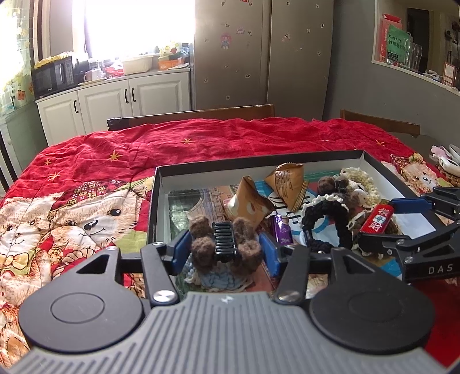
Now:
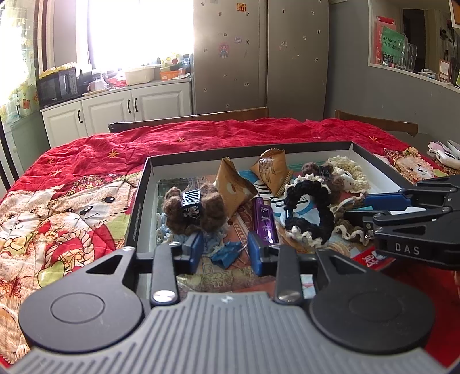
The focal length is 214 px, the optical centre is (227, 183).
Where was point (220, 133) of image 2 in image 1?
[227, 134]
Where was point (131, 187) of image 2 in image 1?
[138, 197]
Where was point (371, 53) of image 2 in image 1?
[375, 50]
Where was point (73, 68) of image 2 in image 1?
[69, 57]
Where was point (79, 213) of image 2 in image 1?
[83, 227]
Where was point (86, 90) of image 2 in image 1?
[82, 80]
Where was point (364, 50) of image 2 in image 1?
[369, 47]
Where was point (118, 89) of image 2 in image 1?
[115, 78]
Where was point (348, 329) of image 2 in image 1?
on the gripper
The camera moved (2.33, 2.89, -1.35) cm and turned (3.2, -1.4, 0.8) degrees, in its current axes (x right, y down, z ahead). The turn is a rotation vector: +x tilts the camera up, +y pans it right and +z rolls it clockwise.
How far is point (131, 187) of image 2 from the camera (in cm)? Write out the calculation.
Match in image 1: (138, 197)
Lens distortion: too large to triangulate
Estimated depth ≈ 27.6 cm
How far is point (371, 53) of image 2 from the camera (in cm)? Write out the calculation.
Match in image 1: (375, 50)
Lens distortion: too large to triangulate
Estimated depth ≈ 87.9 cm
